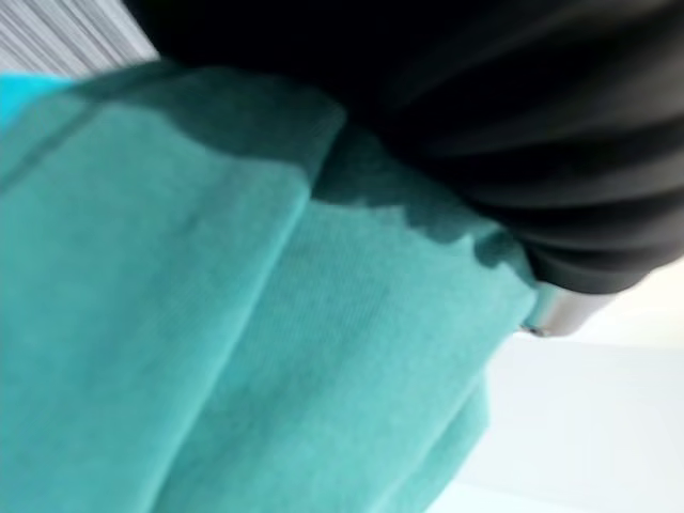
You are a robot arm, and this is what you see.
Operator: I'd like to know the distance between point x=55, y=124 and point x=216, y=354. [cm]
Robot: Best guess: 5.3 cm.
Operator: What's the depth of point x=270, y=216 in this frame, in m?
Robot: Somewhere near 0.065 m.
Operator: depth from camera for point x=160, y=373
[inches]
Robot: Estimated at 2.4 in.
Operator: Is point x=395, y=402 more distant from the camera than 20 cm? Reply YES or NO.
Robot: NO
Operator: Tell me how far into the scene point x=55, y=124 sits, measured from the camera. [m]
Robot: I'd say 0.060 m.
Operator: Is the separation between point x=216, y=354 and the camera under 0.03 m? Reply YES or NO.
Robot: NO
